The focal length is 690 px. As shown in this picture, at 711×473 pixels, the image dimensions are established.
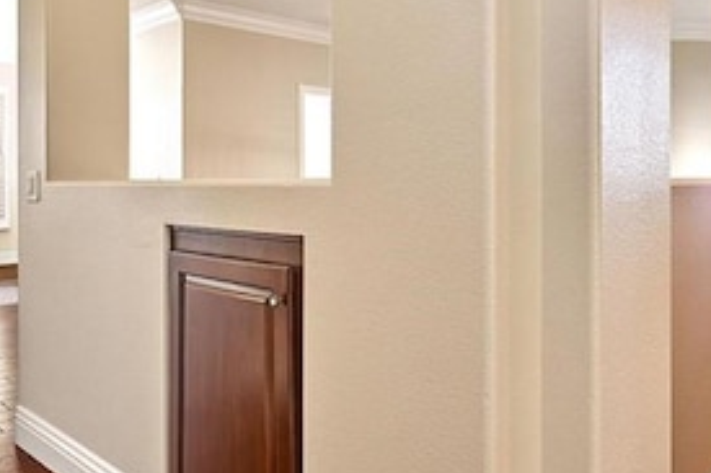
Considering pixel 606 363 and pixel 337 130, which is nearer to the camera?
pixel 606 363

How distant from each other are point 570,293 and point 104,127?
84.3 inches

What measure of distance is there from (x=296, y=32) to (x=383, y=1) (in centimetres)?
615

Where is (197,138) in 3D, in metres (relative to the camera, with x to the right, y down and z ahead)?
(-1.46, -0.95, 6.57)

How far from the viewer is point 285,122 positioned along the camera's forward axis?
7201mm

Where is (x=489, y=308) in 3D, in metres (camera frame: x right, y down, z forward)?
(0.23, 0.12, 1.16)

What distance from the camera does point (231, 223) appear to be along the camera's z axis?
5.63 feet

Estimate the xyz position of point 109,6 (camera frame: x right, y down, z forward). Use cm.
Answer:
(-95, -91, 271)

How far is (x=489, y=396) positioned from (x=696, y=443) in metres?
1.17

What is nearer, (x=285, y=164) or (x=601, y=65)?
(x=601, y=65)

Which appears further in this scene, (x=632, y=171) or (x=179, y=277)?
(x=179, y=277)

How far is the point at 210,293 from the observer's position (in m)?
1.83

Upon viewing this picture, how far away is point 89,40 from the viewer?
2660 millimetres

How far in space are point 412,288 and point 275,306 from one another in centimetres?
44

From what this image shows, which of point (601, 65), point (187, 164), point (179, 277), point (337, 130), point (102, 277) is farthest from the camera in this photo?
point (187, 164)

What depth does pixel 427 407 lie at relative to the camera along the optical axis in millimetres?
1270

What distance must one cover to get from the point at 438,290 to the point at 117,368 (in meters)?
1.38

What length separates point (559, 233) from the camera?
45.8 inches

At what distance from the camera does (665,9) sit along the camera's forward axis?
1.28m

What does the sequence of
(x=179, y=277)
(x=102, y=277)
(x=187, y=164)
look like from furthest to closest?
(x=187, y=164) > (x=102, y=277) > (x=179, y=277)

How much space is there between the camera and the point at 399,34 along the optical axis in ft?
4.15

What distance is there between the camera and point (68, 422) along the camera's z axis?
2555 millimetres

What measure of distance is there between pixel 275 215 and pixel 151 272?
0.63 m
